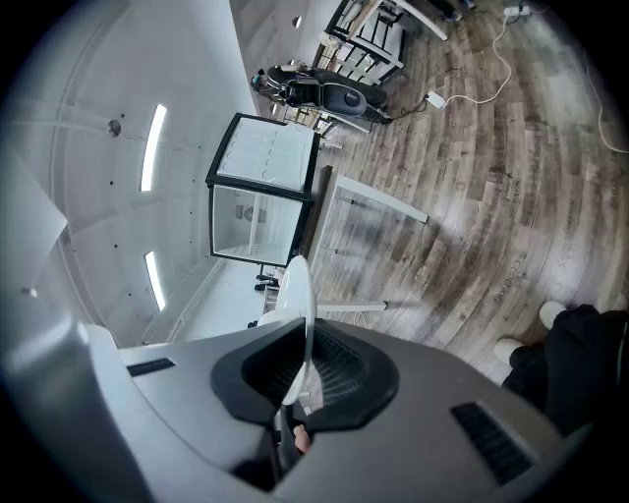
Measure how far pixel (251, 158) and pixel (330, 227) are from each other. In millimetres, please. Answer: Straight-line distance, pixel (251, 158) to pixel (330, 227): 1890 mm.
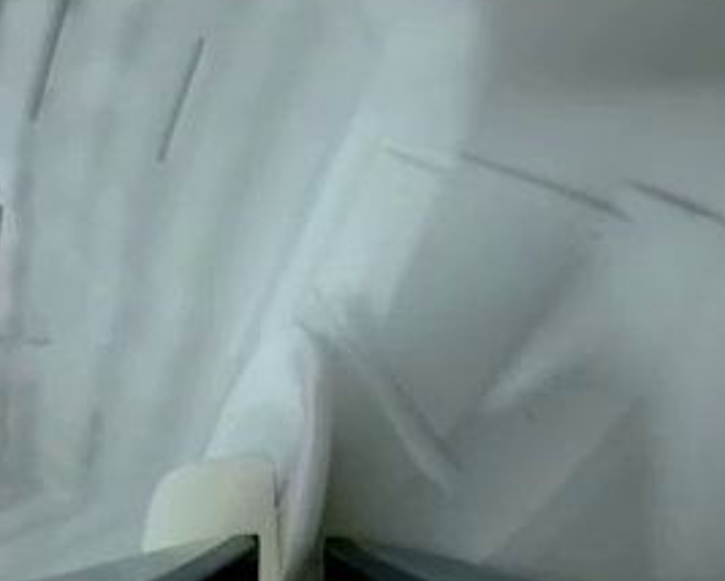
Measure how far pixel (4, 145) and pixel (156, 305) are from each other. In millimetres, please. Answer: Straight-line distance, pixel (4, 145) to pixel (156, 305): 104 mm.
